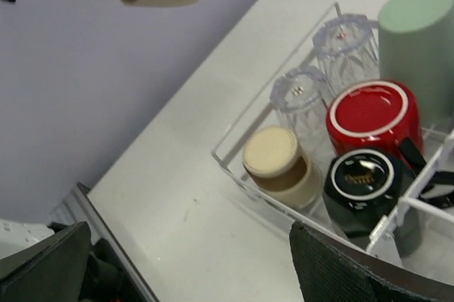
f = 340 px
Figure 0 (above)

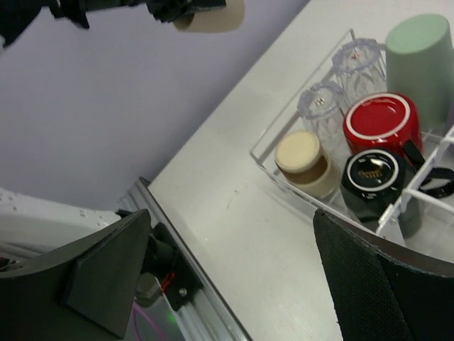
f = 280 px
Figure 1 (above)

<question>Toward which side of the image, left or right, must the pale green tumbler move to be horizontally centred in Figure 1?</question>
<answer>left</answer>
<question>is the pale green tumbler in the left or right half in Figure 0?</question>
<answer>right</answer>
